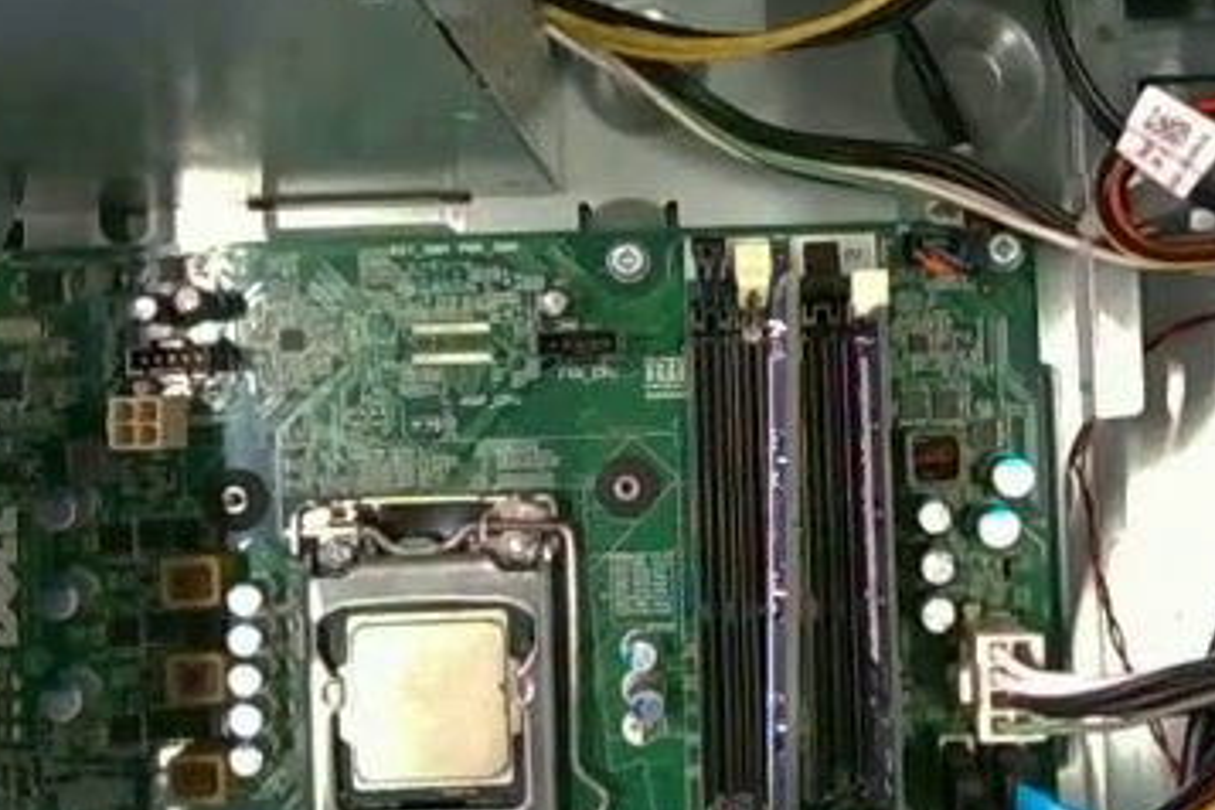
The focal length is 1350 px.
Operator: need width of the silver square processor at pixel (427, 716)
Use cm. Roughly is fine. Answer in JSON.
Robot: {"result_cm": 3}
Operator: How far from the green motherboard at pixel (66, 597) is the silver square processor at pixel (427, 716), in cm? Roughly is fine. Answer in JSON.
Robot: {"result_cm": 7}
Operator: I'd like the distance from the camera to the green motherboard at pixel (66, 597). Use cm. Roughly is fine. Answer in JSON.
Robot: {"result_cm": 25}
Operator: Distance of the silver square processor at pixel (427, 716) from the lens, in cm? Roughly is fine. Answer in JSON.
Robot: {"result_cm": 25}
